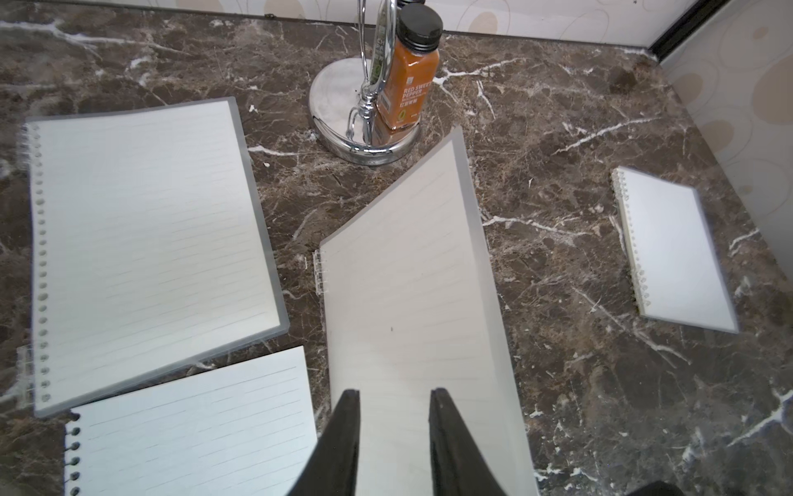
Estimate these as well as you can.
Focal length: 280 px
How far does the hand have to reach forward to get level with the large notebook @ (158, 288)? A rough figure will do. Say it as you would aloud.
Fifteen centimetres
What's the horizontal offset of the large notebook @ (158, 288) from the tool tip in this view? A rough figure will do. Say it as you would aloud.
Left: twenty-one centimetres
